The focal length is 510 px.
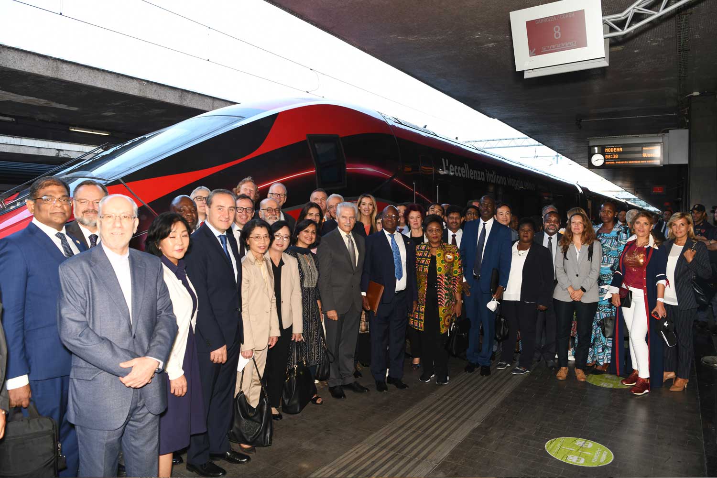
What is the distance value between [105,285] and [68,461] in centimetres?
146

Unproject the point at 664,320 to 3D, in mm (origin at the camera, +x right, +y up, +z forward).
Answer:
(3138, -840, 5188)

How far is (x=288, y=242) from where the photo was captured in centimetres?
439

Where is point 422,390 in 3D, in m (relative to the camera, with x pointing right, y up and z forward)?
(0.67, -1.58, 5.26)

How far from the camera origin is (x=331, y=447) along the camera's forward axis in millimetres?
3887

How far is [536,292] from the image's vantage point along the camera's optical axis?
18.7 ft

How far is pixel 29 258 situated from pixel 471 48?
284 inches

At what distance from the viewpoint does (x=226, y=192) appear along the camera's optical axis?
3.77 meters

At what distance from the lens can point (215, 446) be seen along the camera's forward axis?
3.66 meters

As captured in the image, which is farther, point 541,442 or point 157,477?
point 541,442

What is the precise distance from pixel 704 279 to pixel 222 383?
4840mm

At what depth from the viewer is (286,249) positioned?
4.75m

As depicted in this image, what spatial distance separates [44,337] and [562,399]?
4489 millimetres

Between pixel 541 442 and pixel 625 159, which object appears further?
pixel 625 159

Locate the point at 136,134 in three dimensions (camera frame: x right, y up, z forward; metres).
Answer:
(-6.22, 2.93, 14.20)

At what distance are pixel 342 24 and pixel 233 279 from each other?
483 cm

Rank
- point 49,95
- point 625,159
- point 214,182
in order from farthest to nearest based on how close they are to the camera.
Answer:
point 625,159 → point 49,95 → point 214,182

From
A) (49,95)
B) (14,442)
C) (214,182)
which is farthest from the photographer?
(49,95)

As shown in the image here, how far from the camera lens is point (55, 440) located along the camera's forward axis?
100 inches

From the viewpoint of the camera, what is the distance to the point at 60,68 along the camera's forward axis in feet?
27.9

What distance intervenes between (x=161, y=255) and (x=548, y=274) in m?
4.23

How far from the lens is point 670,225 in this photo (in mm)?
5520

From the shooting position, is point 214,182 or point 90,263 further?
point 214,182
